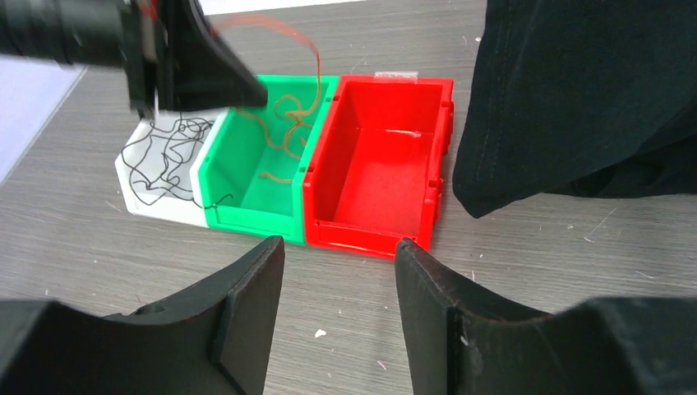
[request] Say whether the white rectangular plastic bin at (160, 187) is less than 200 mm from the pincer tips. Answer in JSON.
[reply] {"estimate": false}
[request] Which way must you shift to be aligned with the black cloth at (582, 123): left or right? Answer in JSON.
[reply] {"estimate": "right"}
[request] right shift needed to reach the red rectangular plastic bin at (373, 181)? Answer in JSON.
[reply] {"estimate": true}
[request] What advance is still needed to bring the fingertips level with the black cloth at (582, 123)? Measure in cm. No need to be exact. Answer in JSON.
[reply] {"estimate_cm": 3}
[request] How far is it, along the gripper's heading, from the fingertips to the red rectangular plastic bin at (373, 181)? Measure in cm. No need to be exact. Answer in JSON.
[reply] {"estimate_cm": 20}
